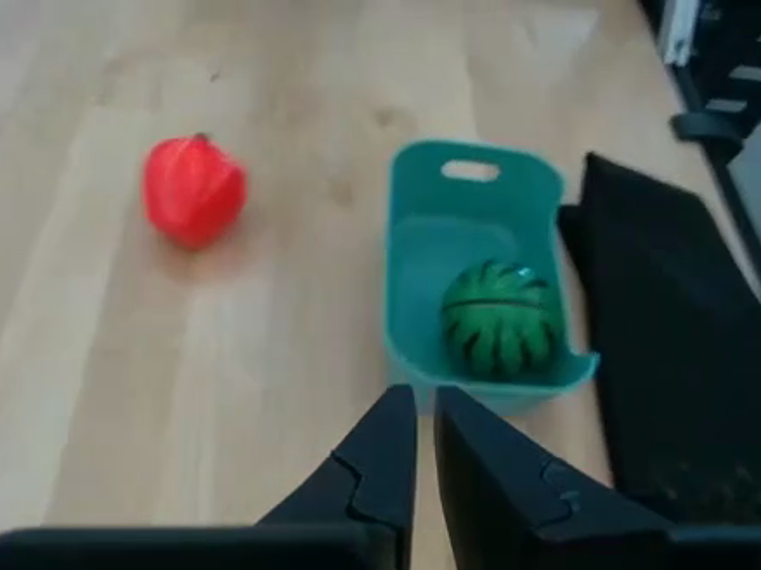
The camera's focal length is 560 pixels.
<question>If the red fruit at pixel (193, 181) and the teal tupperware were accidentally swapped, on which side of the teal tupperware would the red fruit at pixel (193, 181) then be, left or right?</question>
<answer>right</answer>
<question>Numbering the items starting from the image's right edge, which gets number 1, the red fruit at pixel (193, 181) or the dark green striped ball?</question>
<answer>the dark green striped ball</answer>
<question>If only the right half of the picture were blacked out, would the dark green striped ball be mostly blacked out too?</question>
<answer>yes</answer>
